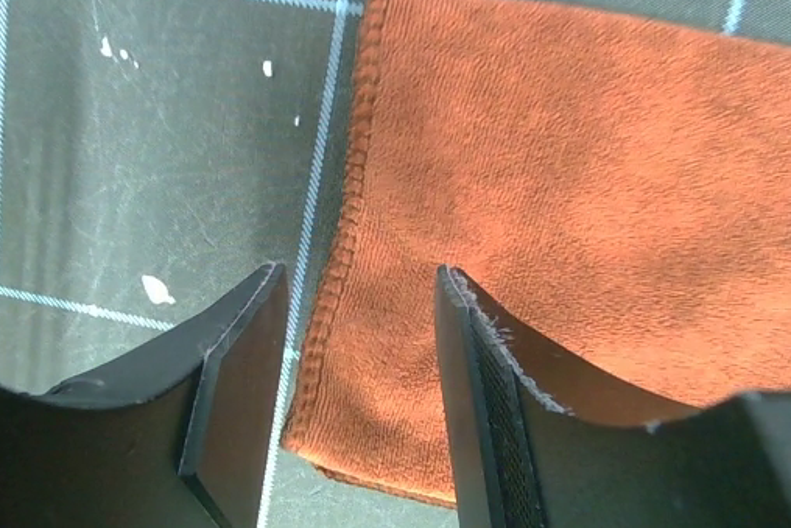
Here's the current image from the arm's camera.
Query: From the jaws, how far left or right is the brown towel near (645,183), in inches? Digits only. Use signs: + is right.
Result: 3.0
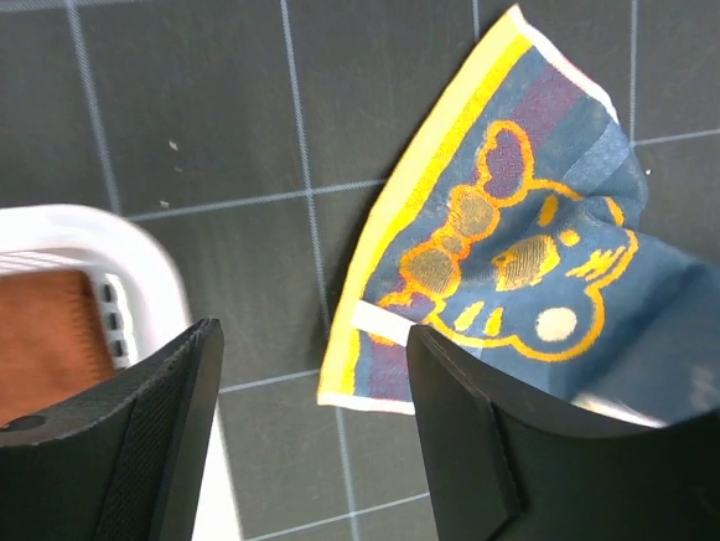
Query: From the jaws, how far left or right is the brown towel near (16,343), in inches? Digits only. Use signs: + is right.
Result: -5.8
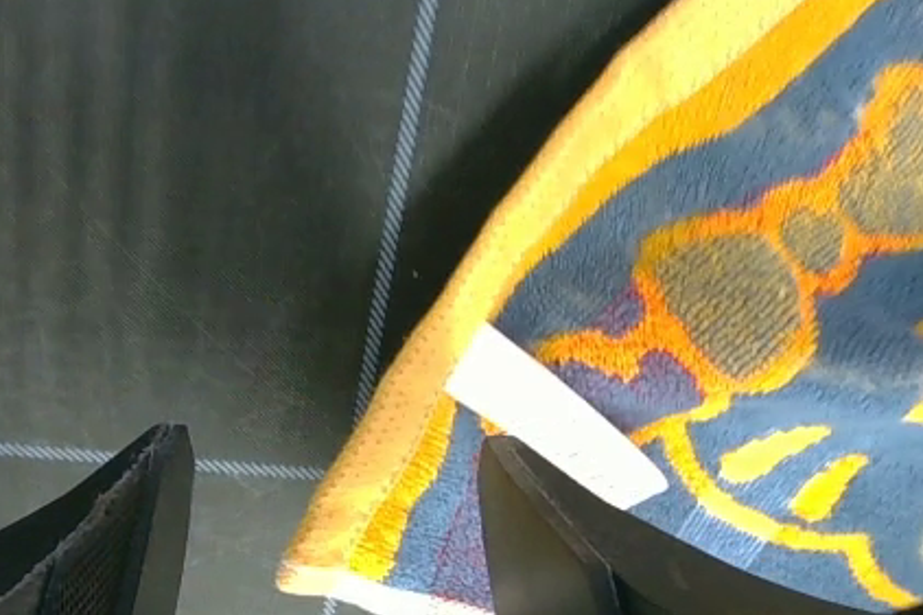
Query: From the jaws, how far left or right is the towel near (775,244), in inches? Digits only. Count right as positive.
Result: 3.4
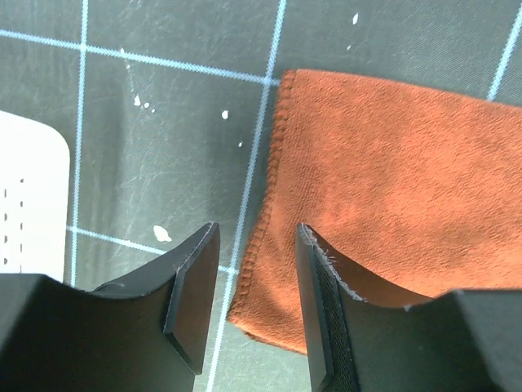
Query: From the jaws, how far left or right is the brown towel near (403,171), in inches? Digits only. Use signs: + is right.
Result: 2.7
